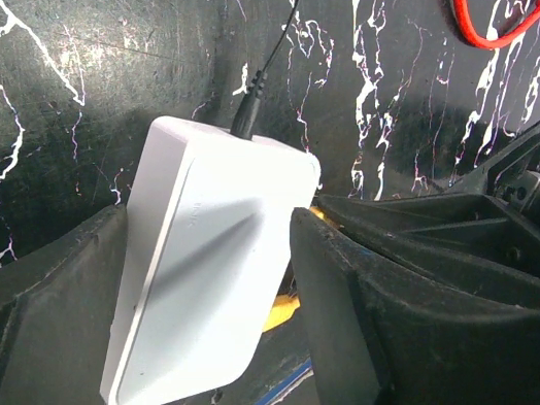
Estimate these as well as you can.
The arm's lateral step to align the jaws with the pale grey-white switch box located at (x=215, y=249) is 0.4 cm right.
